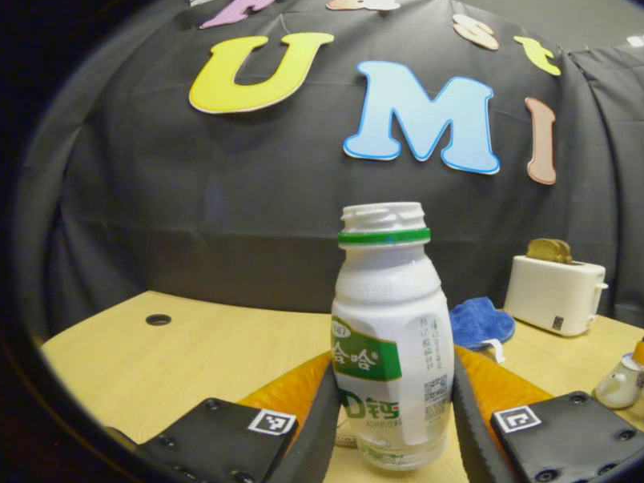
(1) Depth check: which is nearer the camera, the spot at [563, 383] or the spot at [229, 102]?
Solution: The spot at [563, 383]
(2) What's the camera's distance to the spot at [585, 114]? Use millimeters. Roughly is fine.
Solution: 451 millimetres
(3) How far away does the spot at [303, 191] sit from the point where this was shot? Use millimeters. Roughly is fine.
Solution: 523 millimetres
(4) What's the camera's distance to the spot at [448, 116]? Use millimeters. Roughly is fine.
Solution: 505 millimetres
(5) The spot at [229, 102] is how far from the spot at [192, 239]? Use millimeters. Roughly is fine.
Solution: 359 millimetres
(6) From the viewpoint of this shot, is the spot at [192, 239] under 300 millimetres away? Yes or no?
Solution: No
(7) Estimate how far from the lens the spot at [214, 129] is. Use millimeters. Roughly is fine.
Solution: 507 millimetres
